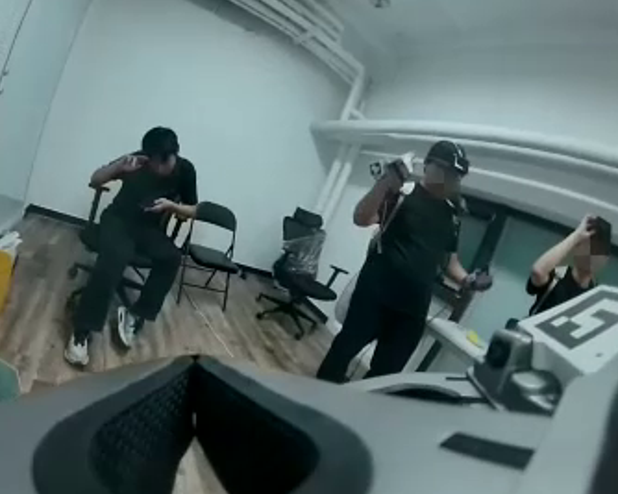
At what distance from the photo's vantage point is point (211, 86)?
2.399 m

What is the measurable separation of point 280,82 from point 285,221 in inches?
61.82

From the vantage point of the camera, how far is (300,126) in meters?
3.208

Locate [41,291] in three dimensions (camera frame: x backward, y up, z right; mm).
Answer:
(-1112, -311, -1502)

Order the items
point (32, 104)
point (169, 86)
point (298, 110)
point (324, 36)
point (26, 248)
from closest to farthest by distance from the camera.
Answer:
point (32, 104) < point (26, 248) < point (169, 86) < point (324, 36) < point (298, 110)

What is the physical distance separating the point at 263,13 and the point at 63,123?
7.306 feet

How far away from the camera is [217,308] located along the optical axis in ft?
7.366

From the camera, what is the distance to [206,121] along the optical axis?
2.480 metres

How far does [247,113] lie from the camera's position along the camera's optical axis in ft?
8.968

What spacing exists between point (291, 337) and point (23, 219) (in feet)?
8.795

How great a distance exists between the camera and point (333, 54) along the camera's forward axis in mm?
2883

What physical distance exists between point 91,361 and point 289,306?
6.405ft

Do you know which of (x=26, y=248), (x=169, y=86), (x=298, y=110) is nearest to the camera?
(x=26, y=248)

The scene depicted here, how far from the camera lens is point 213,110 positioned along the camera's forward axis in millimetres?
2489

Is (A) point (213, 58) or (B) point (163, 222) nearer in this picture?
(B) point (163, 222)

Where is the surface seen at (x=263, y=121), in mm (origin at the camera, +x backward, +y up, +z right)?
(-2883, 1377, -429)

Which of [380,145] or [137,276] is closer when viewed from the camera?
[137,276]

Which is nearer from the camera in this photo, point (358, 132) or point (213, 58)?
point (213, 58)

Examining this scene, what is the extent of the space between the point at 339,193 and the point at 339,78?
1473 millimetres

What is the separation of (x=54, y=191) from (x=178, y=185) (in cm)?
150.9

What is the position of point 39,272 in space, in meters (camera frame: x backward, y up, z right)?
(-1.213, -0.214, -1.661)

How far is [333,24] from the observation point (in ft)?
8.620

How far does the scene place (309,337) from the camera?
8.907ft
